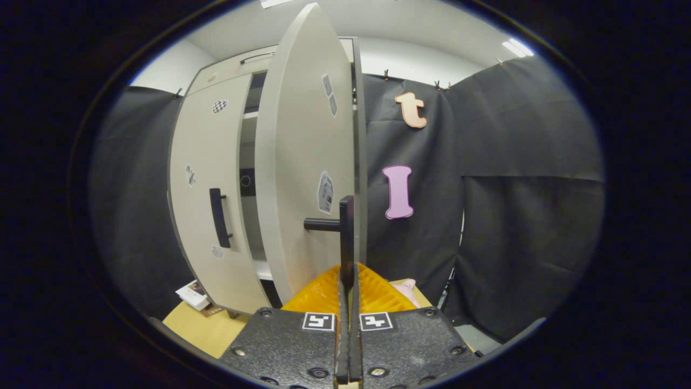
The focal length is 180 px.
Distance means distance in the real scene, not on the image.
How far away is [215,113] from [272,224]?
42.2 cm

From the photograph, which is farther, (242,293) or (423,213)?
(423,213)

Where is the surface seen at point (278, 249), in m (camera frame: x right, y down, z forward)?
(-0.041, 0.035, 0.095)

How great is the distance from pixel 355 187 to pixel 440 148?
866 millimetres

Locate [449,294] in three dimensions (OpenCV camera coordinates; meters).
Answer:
(0.801, 0.838, 0.973)

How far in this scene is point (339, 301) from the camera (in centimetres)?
8.4

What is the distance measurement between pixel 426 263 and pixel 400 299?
3.648 feet

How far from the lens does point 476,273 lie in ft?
2.484

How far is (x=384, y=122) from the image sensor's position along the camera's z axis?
863mm

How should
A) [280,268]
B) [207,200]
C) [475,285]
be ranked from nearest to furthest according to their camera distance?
[280,268] < [207,200] < [475,285]

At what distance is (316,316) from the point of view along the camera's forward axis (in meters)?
0.062

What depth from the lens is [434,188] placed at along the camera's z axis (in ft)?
3.049

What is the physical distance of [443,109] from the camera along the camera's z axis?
88.7 centimetres

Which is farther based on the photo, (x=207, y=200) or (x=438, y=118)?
(x=438, y=118)

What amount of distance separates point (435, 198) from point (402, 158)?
335 millimetres

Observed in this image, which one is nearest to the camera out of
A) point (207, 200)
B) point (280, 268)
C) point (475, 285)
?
point (280, 268)

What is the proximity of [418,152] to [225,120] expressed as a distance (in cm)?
91.8

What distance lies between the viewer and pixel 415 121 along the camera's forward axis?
87.9cm

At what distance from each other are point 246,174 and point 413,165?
838mm

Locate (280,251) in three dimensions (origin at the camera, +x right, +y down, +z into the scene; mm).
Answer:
(-40, 36, 95)

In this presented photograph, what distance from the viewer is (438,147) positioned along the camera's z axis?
0.912 meters

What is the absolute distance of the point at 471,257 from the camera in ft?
2.698
